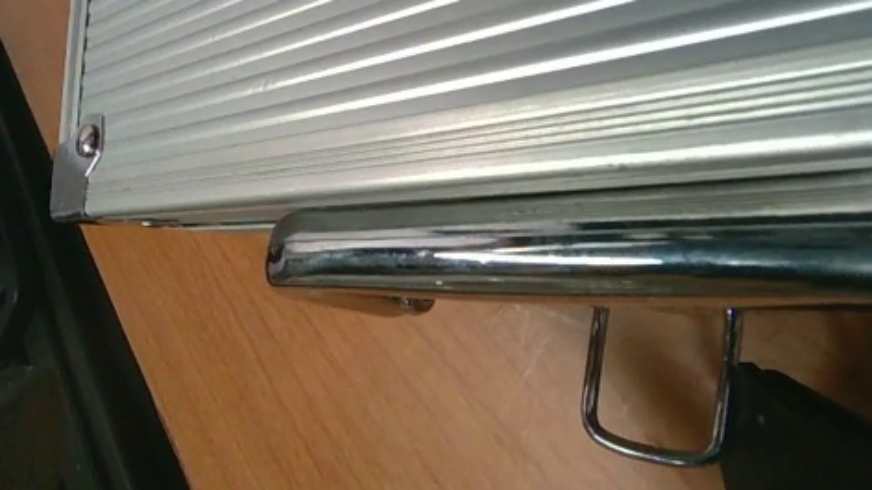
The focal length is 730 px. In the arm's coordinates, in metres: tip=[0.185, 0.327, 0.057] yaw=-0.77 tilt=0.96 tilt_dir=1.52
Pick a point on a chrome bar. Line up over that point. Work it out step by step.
Chrome bar: pixel (584, 257)
Going straight down, the gripper lands at: (572, 385)
Error right in the picture ≈ 0.036 m
Error up in the picture ≈ 0.018 m
Picture right, in the arm's axes = (cos(yaw), sin(yaw)) = (cos(-0.77), sin(-0.77)) = (0.718, -0.696)
Picture up, in the arm's axes = (-sin(yaw), cos(yaw)) = (0.696, 0.718)
Move = error right * picture right + error up * picture up = 0.036 * (0.718, -0.696) + 0.018 * (0.696, 0.718) = (0.038, -0.012) m
New position = tip + move = (0.185, 0.327) + (0.038, -0.012) = (0.223, 0.315) m
Distance to move = sqrt(0.038^2 + (-0.012)^2) = 0.040 m
Lined up before moving (within 0.02 m)? 0.040 >= 0.02, so no
